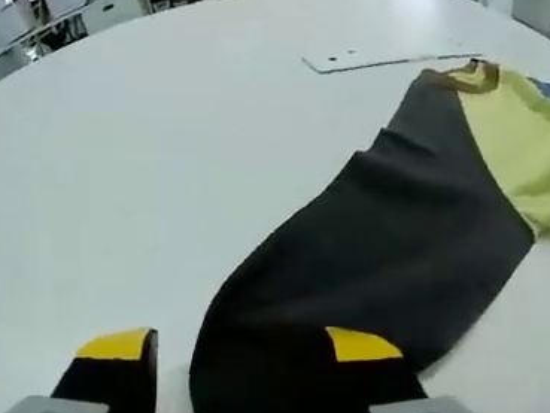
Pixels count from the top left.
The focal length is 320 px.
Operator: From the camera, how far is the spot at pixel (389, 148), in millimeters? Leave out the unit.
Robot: 221
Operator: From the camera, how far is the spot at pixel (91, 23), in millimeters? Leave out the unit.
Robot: 1432
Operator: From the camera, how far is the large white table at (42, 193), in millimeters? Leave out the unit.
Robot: 231
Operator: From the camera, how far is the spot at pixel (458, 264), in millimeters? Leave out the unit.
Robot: 151
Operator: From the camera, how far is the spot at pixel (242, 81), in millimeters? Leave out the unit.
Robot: 323
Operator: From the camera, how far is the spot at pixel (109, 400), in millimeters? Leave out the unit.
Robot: 59
